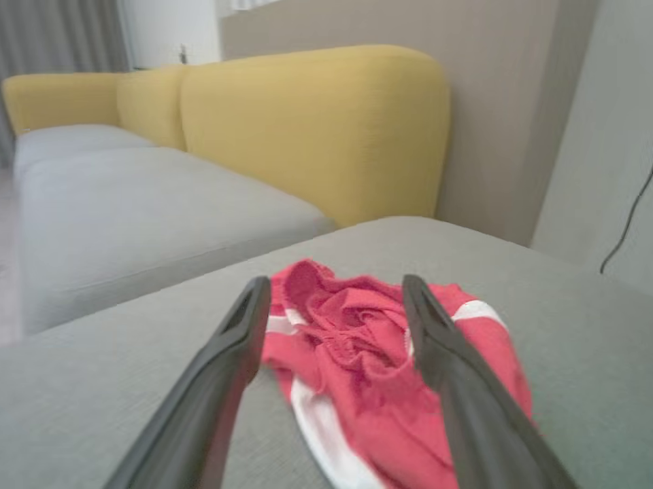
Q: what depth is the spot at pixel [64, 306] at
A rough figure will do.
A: Around 46 cm
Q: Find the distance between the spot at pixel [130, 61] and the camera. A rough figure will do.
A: Around 298 cm
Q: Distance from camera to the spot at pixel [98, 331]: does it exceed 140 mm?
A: Yes
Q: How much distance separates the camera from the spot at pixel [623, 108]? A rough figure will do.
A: Around 78 cm
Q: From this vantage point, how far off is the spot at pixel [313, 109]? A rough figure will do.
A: Around 79 cm
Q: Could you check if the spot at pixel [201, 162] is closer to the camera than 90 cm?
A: No
